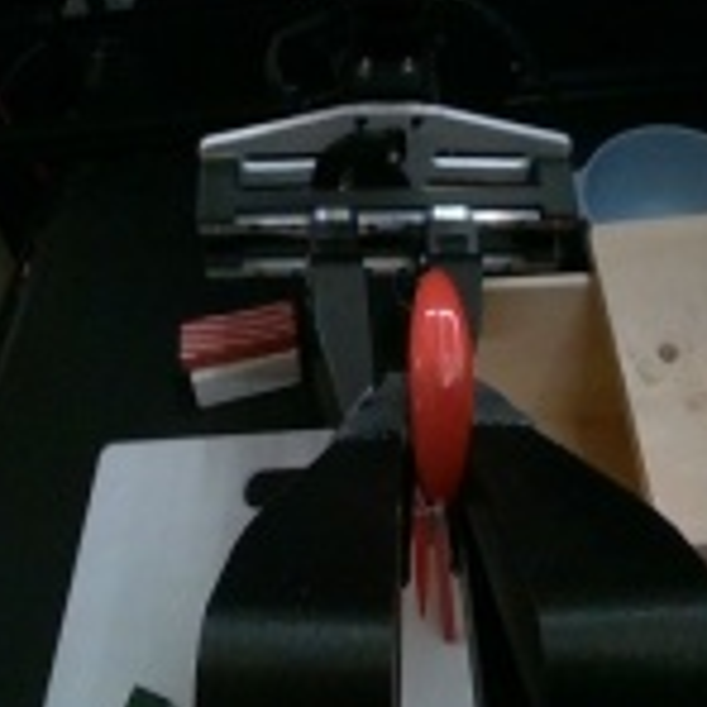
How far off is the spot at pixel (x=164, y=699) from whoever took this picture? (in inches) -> I'd say 14.2 in.
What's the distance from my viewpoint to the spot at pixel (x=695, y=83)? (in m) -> Somewhere near 0.634 m.
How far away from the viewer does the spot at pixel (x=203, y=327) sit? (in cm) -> 49.8 cm from the camera.
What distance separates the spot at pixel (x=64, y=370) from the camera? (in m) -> The depth is 0.525 m.
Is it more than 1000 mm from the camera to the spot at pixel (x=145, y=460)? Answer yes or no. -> no
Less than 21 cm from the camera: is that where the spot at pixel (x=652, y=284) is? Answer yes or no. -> no
